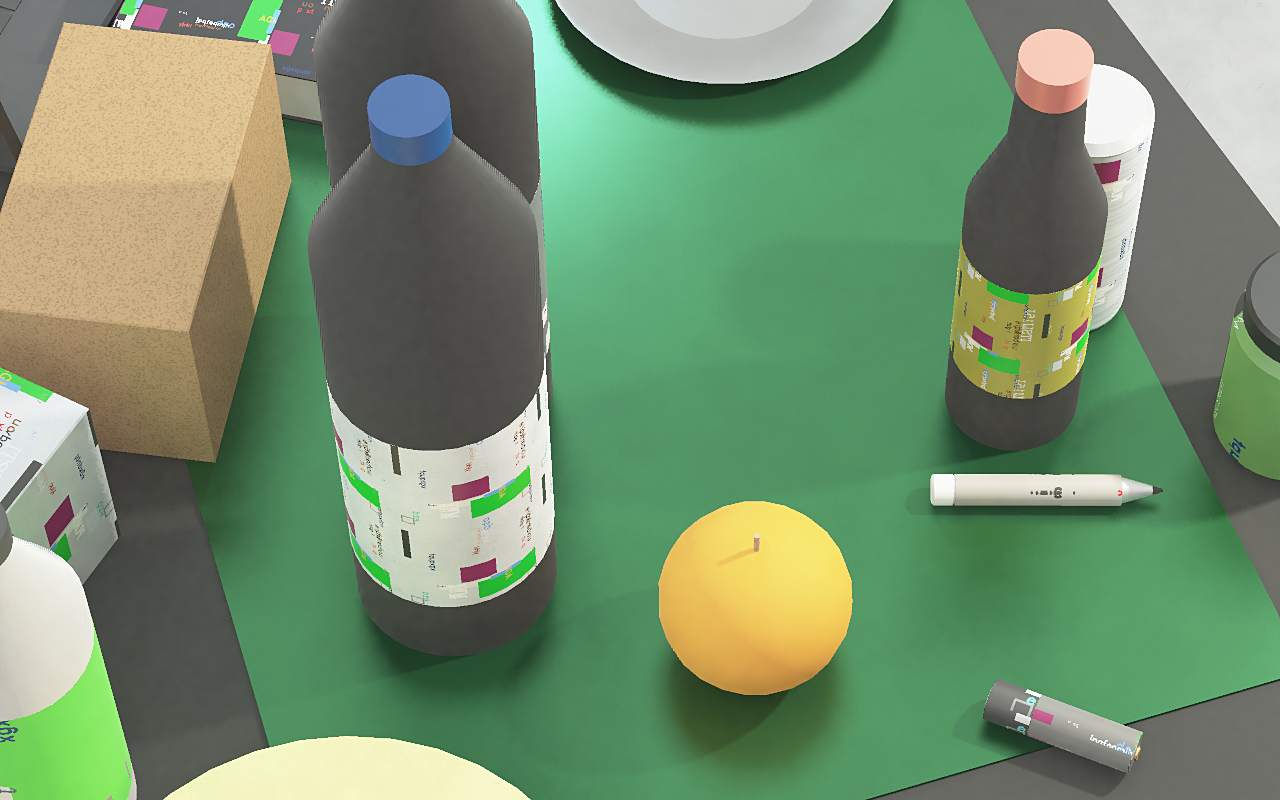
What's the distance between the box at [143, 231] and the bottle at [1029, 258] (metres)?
0.4 m.

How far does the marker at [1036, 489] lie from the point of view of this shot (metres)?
1.5 m.

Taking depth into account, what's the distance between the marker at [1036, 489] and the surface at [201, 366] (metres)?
0.4 m.

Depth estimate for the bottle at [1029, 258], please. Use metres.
1.4 m.

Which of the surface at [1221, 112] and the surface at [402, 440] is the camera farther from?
The surface at [1221, 112].

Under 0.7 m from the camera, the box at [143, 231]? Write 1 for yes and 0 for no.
0

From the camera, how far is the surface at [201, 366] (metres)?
1.4 m.

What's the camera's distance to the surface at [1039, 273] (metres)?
1.4 m.

